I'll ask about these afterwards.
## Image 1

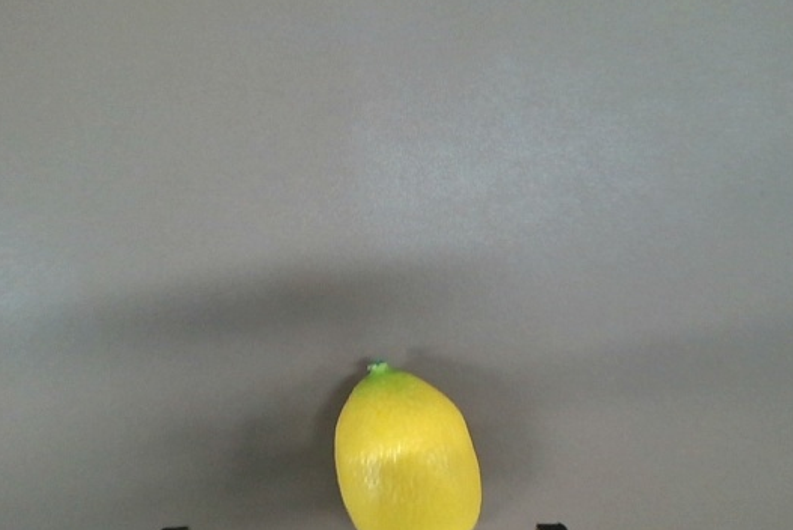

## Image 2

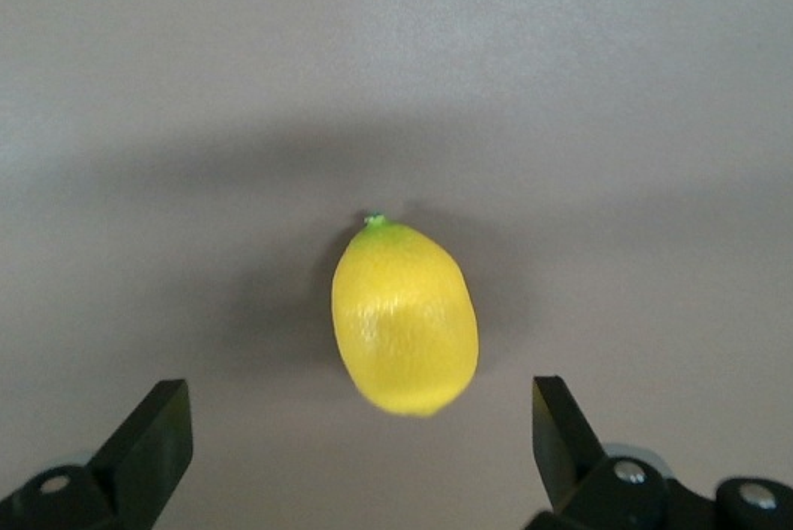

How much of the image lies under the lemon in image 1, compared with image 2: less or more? less
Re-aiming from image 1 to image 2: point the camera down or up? down
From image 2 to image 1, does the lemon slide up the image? no
